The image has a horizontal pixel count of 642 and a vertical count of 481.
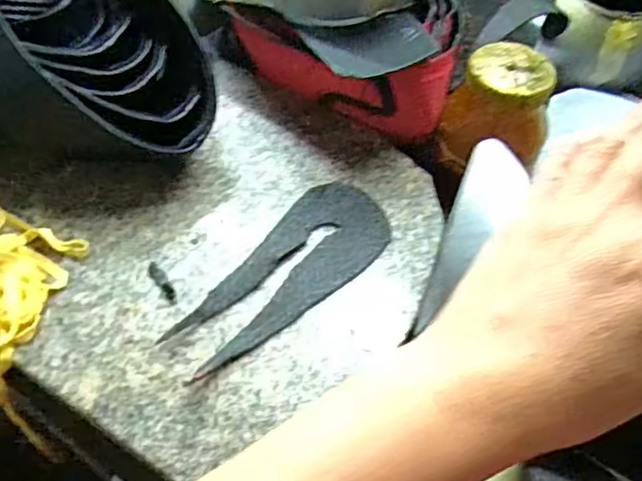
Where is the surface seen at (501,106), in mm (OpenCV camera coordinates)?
(116, -86, 394)

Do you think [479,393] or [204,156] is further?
[204,156]

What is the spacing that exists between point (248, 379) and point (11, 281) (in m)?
0.142

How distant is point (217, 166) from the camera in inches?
16.64

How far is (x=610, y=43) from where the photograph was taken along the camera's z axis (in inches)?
18.72

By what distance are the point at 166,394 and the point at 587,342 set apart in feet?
0.711

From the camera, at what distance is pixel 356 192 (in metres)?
0.414

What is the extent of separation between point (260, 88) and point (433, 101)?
138 mm

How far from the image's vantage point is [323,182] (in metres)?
0.421

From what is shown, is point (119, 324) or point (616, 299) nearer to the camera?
point (616, 299)

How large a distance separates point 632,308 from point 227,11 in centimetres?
35.0

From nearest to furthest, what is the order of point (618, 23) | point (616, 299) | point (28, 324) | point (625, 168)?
point (616, 299)
point (625, 168)
point (28, 324)
point (618, 23)

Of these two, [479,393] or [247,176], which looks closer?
[479,393]

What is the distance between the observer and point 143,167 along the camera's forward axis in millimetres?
419

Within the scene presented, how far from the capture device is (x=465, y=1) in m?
0.631

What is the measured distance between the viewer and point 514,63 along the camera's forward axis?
1.267 feet

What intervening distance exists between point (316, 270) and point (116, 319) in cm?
11.9

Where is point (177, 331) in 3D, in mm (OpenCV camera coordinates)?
(-80, 51, 343)

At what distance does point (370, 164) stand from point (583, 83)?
0.672 feet

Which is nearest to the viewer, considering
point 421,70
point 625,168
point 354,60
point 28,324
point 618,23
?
point 625,168

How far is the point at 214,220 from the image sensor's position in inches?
15.57

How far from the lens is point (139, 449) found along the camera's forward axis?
1.003ft

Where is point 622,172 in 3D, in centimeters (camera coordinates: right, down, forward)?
(10.6, -2.4, 21.6)
